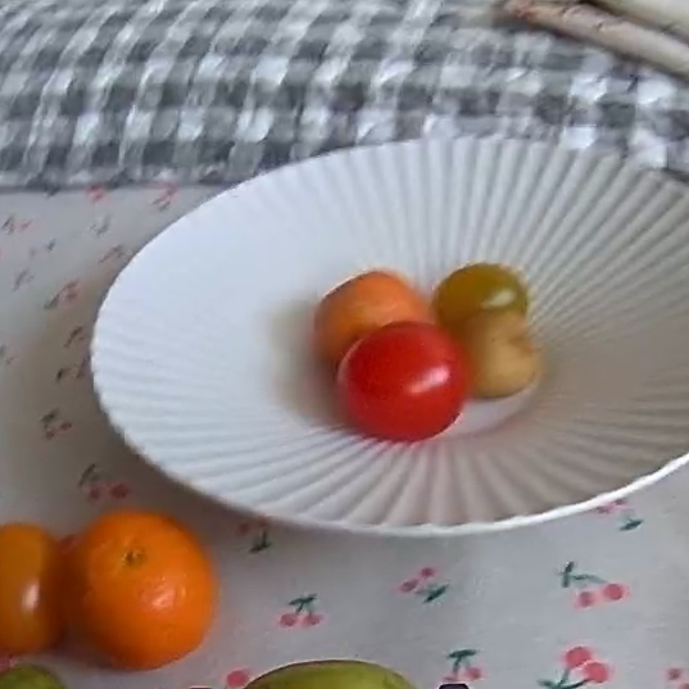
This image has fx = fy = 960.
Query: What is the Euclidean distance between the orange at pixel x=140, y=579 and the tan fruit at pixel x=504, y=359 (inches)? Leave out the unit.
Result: 5.2
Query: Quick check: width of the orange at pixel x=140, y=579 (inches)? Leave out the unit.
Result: 1.5
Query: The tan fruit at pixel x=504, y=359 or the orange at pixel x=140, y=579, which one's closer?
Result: orange
